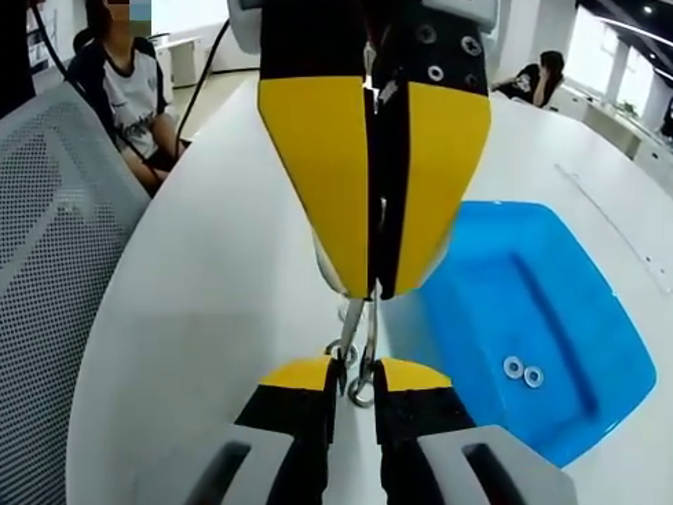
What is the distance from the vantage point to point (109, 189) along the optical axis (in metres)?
0.206

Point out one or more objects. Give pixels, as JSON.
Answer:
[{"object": "tweezers", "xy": [351, 324]}]

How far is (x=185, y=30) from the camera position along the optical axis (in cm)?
308.8

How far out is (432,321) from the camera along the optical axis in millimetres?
169

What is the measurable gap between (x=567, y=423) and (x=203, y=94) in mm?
4067

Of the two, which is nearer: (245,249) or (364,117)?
(364,117)

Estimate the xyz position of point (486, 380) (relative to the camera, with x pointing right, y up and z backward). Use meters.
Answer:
(0.062, -0.056, -0.104)

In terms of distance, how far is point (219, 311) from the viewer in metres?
0.172

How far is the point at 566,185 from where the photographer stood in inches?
12.90

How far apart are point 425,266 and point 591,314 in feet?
0.562

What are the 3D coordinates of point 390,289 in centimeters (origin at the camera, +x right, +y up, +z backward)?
(1.2, -0.9, -6.6)

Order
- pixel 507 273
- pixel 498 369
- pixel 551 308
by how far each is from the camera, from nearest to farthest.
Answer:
pixel 498 369 < pixel 551 308 < pixel 507 273

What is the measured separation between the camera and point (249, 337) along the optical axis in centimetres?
16.2

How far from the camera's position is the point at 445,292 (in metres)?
0.148

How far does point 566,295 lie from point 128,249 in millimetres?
345

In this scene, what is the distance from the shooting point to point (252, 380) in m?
0.144

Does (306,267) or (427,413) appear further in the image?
(306,267)

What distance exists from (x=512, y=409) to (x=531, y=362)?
3.7 cm
